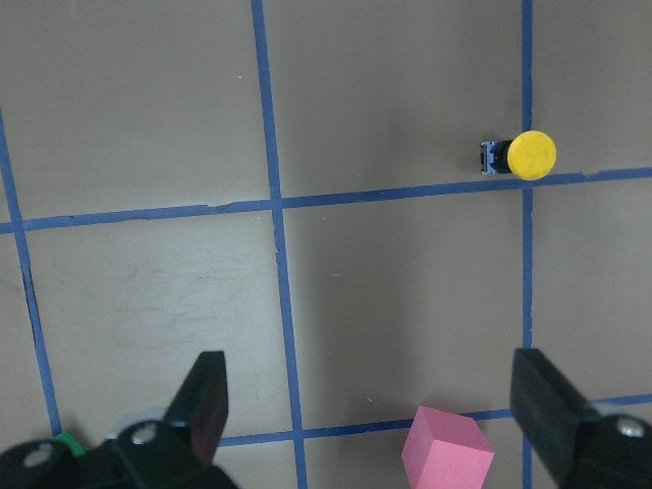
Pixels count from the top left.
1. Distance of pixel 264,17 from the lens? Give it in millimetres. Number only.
415
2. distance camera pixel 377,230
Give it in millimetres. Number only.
454
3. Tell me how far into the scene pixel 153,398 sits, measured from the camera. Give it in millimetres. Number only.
474
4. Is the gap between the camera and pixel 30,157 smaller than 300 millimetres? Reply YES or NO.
NO
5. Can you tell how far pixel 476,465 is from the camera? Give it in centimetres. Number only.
43.1
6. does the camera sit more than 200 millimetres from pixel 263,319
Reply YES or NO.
YES
